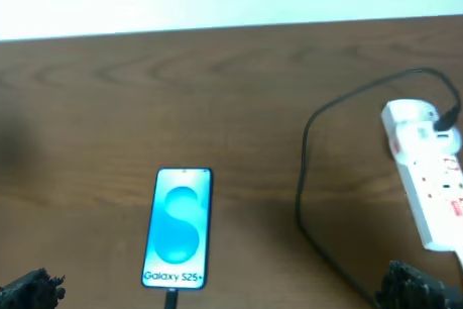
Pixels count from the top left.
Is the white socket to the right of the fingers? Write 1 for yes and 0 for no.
1
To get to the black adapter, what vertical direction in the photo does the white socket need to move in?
up
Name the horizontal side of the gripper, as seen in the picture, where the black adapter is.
right
